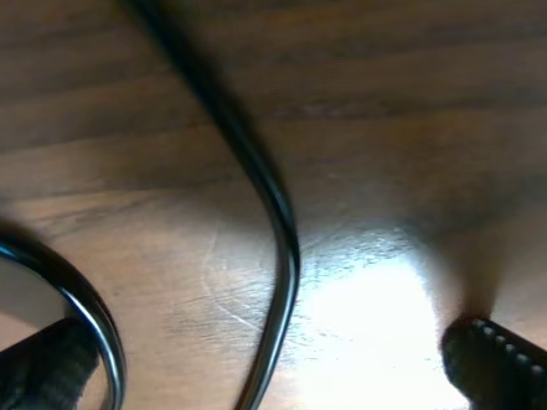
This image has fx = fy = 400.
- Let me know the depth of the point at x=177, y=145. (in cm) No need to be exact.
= 7
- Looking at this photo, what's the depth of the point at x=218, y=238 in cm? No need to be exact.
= 8
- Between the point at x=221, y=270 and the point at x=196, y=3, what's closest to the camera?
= point at x=196, y=3
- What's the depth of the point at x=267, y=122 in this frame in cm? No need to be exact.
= 6
